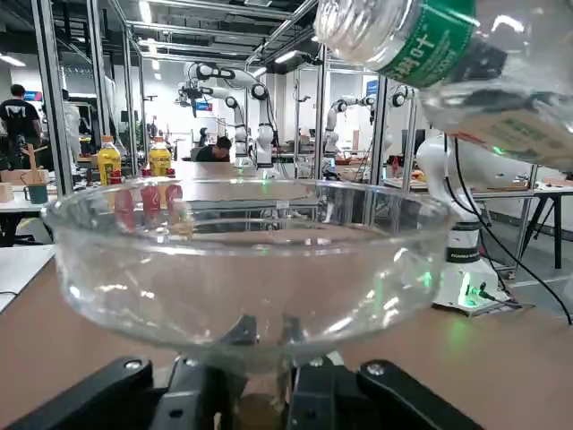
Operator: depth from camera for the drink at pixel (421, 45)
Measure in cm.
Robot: 26.4 centimetres
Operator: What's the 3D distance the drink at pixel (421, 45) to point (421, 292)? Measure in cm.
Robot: 23.1 centimetres
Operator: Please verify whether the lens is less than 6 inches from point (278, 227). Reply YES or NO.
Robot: NO
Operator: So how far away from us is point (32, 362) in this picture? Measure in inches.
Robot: 22.7 inches
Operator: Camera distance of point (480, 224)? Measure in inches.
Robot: 30.6 inches
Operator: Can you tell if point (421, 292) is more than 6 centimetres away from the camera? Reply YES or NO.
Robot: YES
